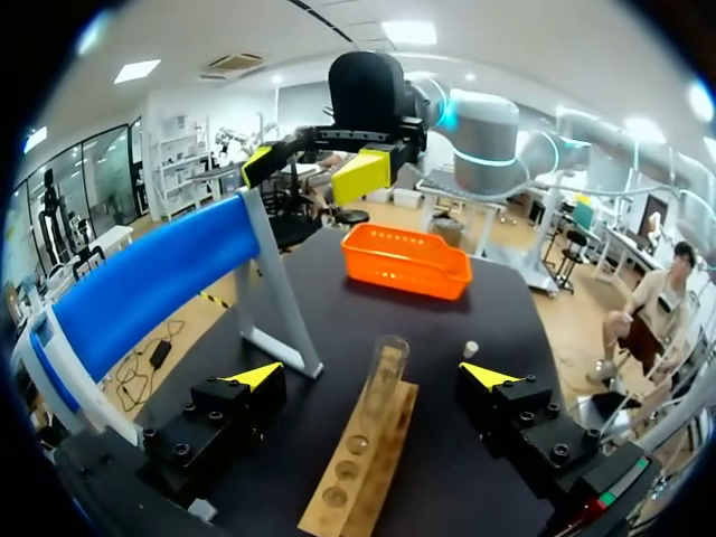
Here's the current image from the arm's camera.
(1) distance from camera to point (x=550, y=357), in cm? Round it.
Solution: It's roughly 38 cm from the lens.
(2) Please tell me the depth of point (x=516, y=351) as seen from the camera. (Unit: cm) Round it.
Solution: Estimated at 39 cm.
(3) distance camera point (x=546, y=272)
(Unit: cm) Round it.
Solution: 204 cm or so.
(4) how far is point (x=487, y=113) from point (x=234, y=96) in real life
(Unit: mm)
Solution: They're about 5853 mm apart.
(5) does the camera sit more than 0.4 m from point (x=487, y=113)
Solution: No.
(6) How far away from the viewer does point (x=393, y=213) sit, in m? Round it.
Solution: Looks like 3.26 m.
